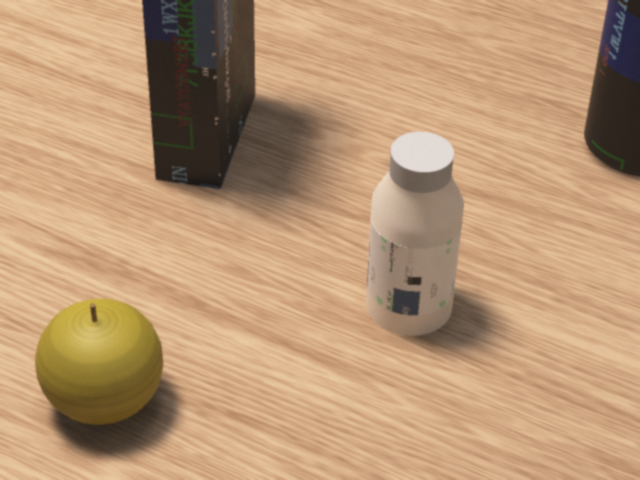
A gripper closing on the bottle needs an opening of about 0.044 m.
